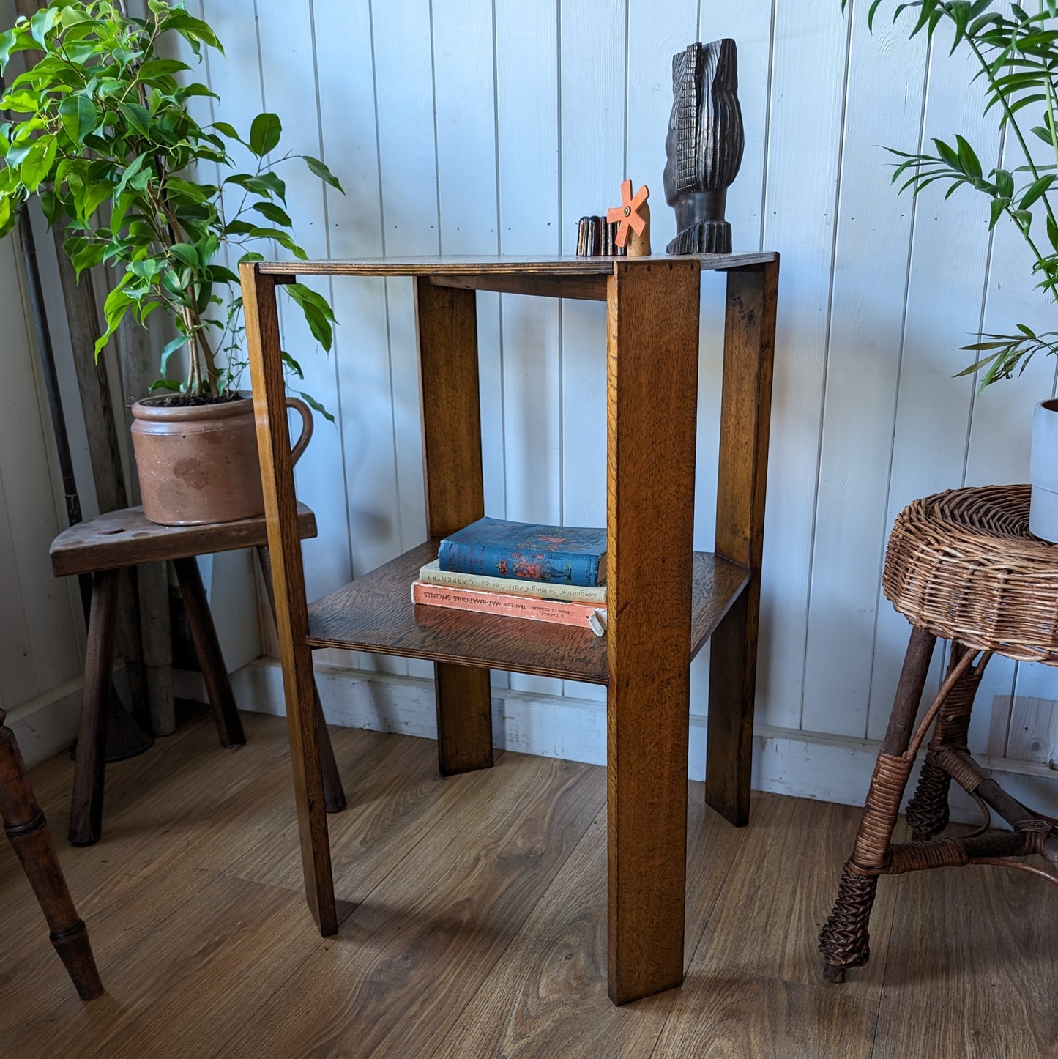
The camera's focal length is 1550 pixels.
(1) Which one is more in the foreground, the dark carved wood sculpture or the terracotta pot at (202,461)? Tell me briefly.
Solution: The dark carved wood sculpture is in front.
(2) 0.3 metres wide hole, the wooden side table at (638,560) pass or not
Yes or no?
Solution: No.
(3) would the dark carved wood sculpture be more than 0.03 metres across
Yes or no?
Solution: Yes.
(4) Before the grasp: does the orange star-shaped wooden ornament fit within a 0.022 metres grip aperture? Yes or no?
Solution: No.
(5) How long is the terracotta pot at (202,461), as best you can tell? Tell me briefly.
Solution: It measures roughly 0.18 metres.
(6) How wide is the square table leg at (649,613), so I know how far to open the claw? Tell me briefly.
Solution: It's about 0.06 metres across.
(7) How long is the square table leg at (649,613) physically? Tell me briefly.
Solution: 0.60 metres.
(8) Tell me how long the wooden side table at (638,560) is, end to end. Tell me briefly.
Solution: Roughly 0.65 metres.
